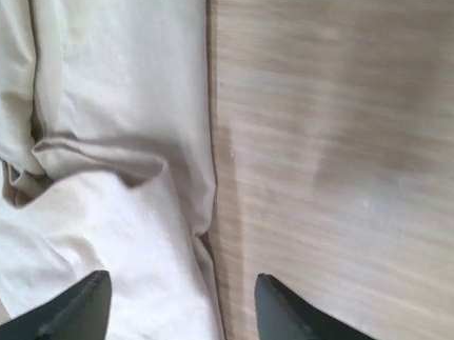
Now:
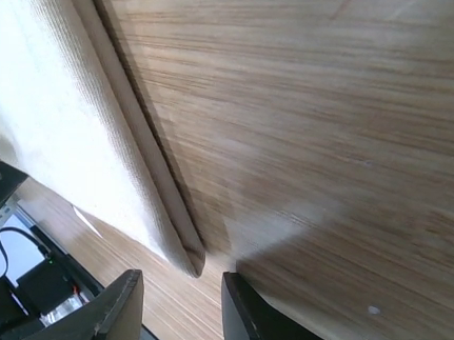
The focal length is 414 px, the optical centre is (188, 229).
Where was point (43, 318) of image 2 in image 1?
out of view
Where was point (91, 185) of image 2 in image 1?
out of view
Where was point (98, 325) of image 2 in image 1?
on the gripper
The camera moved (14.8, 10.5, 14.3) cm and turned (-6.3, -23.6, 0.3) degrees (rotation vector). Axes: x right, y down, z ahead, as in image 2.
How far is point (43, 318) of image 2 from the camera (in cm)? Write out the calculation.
In image 1: out of view, so can't triangulate
Estimated depth ≈ 55.6 cm
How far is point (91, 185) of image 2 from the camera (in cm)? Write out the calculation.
In image 1: out of view, so can't triangulate
Estimated depth ≈ 17.7 cm
